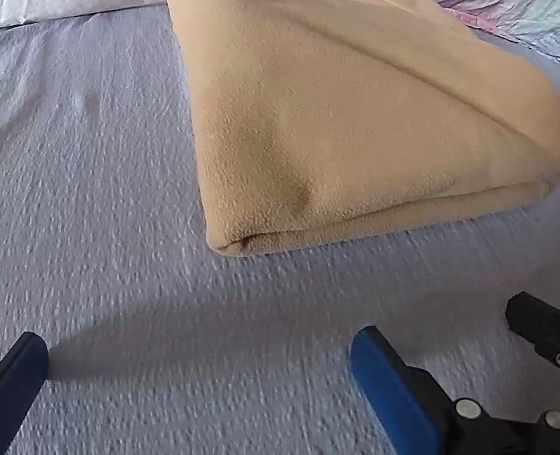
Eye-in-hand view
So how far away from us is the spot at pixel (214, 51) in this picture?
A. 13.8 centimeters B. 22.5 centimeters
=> A. 13.8 centimeters
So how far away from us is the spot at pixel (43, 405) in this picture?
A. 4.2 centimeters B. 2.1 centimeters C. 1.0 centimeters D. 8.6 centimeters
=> D. 8.6 centimeters
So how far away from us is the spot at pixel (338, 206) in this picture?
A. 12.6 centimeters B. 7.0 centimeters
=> A. 12.6 centimeters
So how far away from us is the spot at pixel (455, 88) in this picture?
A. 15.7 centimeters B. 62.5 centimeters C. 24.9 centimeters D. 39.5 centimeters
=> A. 15.7 centimeters
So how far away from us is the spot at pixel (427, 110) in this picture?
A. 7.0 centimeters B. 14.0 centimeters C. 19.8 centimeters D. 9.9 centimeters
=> B. 14.0 centimeters
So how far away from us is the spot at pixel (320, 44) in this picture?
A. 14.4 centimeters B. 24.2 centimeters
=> A. 14.4 centimeters
